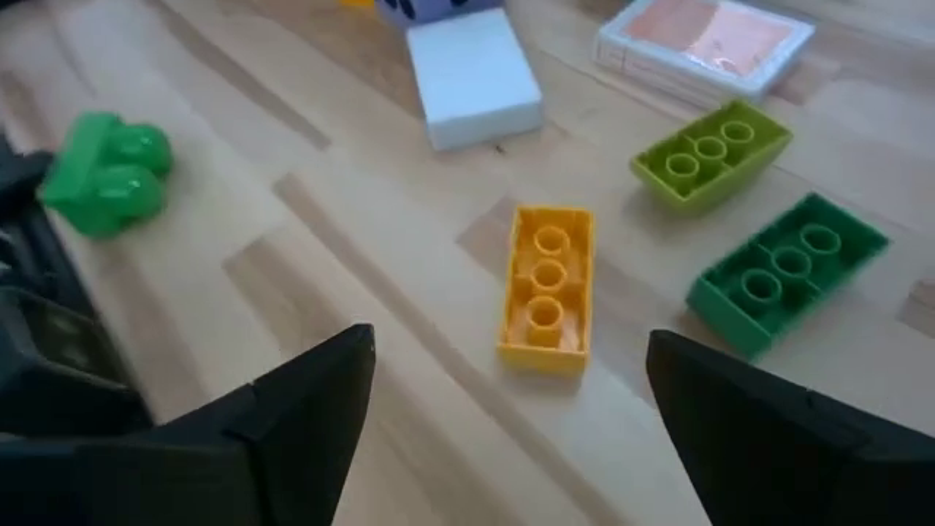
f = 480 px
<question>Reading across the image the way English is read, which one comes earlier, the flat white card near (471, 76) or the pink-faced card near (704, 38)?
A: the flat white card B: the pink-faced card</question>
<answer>A: the flat white card</answer>
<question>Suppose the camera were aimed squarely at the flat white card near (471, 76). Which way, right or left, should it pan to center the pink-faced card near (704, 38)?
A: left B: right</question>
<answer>B: right</answer>
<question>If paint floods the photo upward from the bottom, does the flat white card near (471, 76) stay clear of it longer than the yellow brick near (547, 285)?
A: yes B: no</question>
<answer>A: yes</answer>
